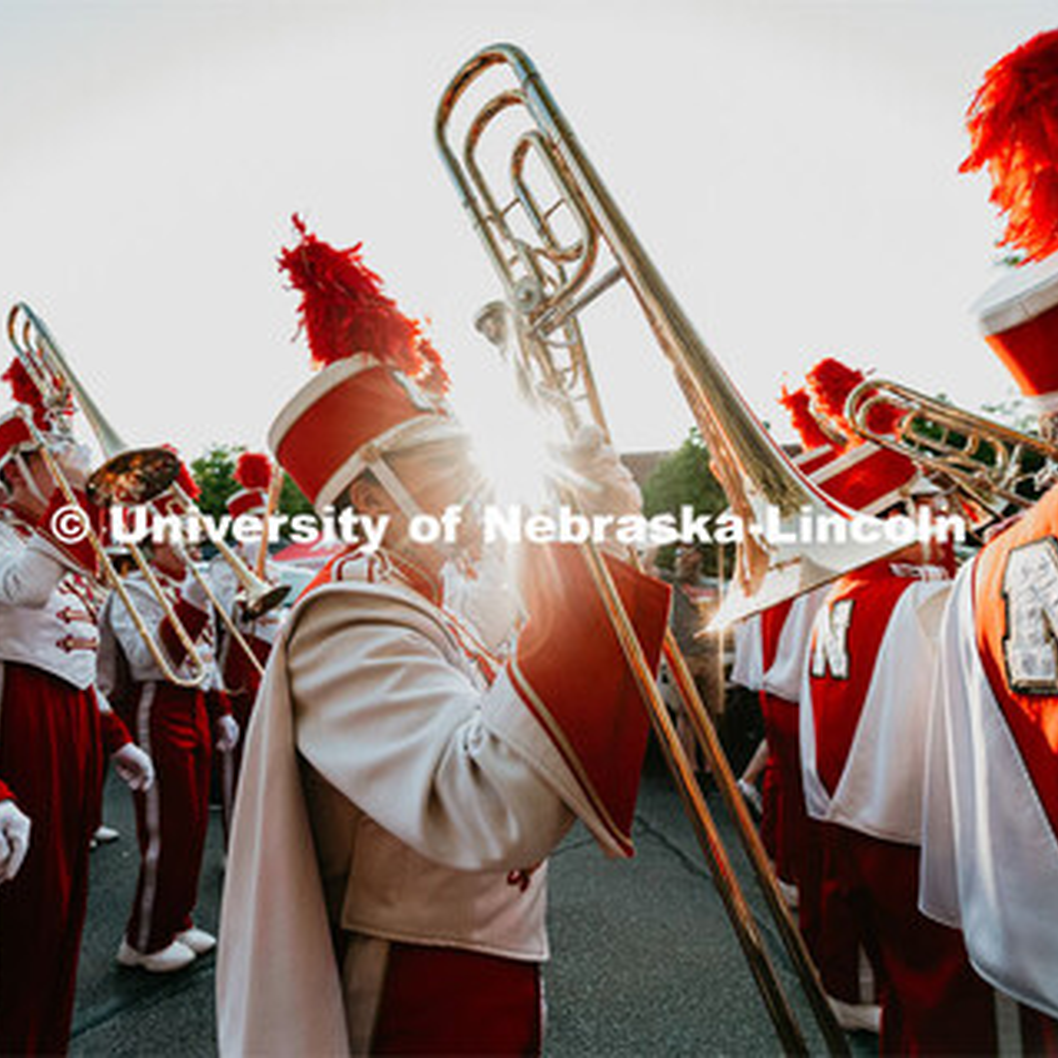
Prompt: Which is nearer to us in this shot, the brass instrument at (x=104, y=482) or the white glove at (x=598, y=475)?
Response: The white glove

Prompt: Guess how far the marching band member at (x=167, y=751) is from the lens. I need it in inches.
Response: Approx. 105.8 inches

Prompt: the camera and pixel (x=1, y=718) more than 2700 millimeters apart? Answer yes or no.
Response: No

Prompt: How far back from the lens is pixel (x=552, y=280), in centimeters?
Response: Approx. 113.3 centimeters

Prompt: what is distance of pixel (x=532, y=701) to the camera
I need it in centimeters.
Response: Approx. 84.3 centimeters

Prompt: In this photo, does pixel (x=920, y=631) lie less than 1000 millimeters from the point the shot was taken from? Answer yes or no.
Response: No

